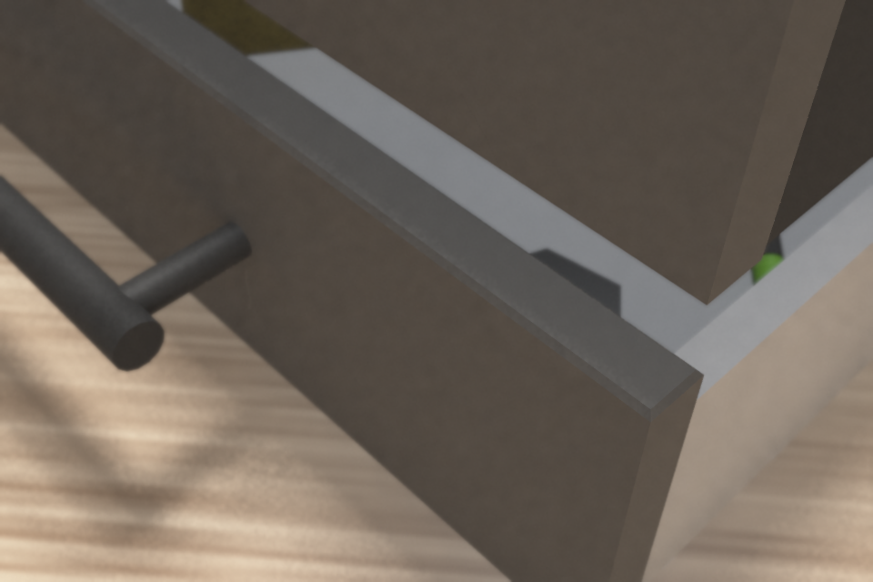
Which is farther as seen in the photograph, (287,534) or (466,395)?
(287,534)

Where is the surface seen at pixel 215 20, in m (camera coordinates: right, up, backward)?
(-0.060, 0.074, -0.309)

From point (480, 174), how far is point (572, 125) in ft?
0.477

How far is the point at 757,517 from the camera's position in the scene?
23.8cm

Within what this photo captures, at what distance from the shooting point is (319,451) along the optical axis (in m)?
0.248

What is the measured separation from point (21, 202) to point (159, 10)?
46 mm

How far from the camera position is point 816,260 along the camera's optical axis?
19.0 centimetres

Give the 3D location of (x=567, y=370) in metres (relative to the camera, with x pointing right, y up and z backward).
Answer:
(0.019, -0.011, -0.160)

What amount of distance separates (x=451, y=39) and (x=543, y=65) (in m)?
0.017

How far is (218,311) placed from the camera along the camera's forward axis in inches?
9.89

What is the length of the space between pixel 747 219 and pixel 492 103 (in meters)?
0.038

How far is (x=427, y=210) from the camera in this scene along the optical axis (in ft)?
0.586

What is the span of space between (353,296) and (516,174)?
0.051 metres

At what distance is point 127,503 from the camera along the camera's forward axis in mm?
238

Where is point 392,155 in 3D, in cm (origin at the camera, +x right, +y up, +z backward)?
(-1.1, 3.5, -29.3)

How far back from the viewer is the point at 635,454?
0.158m

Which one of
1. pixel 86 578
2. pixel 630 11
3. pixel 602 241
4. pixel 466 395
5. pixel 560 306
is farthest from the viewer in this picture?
pixel 602 241

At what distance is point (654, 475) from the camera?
167 millimetres

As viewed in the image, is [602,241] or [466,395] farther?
[602,241]

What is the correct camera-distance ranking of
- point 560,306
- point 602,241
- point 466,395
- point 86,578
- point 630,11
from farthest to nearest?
point 602,241 → point 86,578 → point 466,395 → point 560,306 → point 630,11

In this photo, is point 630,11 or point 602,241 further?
point 602,241

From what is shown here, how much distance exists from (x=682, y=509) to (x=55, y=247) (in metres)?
0.125

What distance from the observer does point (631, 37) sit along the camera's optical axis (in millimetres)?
128
